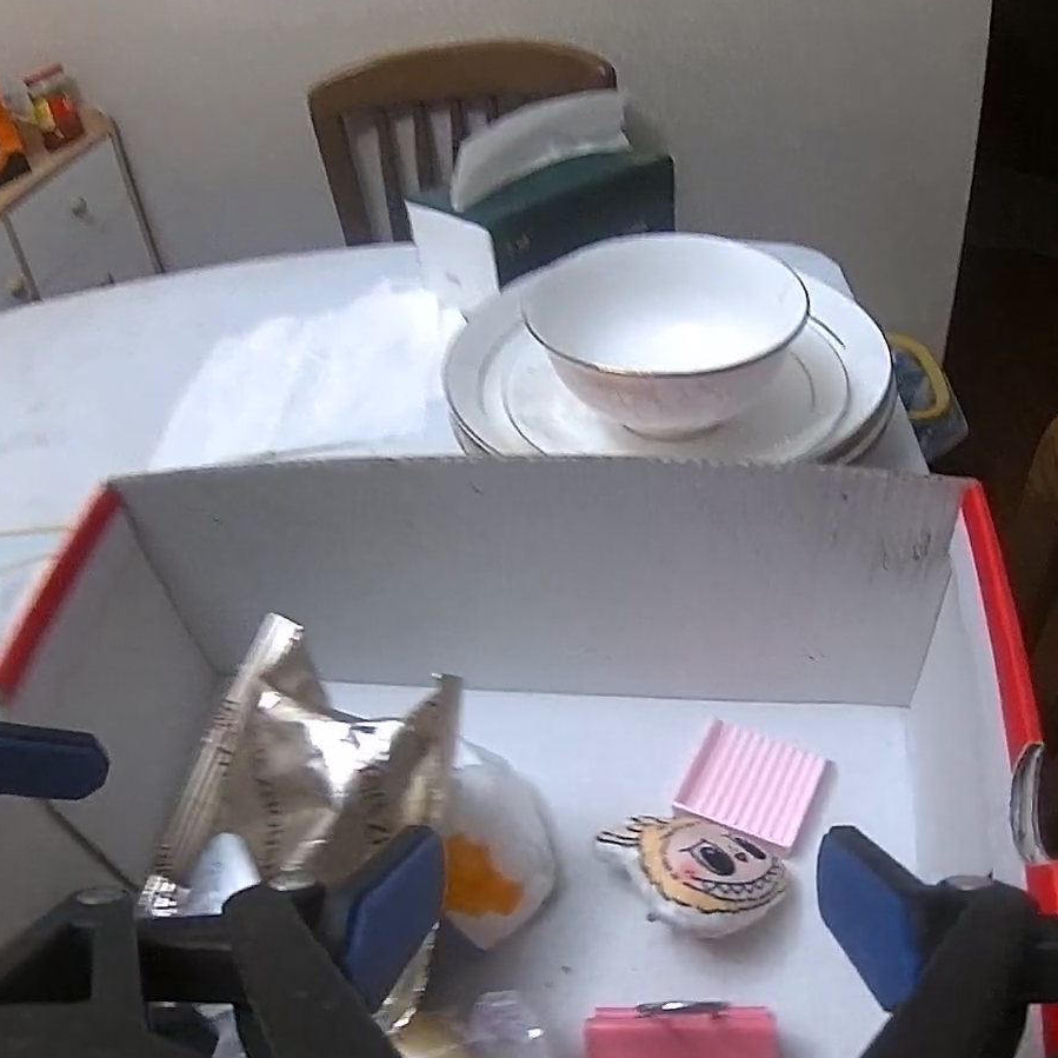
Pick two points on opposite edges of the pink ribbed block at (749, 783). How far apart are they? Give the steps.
Actual size: about 4.3 cm
Edges: (692, 762), (810, 806)
Size in pixels = sqrt((810 - 692)^2 + (806 - 762)^2) = 126 px
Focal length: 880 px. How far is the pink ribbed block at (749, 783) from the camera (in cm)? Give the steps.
Depth = focal length * actual size / size in pixels = 880 * 4.3 / 126 = 30.0 cm
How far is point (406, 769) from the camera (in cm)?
21.5
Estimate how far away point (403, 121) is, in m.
1.058
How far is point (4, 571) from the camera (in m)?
0.395
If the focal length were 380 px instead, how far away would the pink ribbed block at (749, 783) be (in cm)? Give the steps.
Depth = focal length * actual size / size in pixels = 380 * 4.3 / 126 = 13.0 cm
